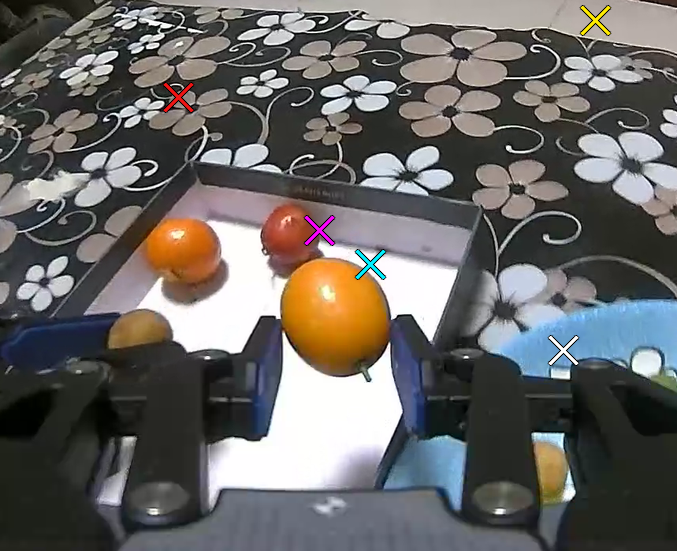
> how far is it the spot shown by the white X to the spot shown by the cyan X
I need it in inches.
4.6 inches
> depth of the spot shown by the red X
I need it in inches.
18.8 inches
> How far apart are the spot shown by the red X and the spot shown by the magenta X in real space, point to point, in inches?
9.4 inches
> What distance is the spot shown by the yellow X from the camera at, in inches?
53.4 inches
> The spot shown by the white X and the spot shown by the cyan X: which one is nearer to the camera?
The spot shown by the white X
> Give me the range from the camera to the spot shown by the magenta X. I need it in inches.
12.6 inches
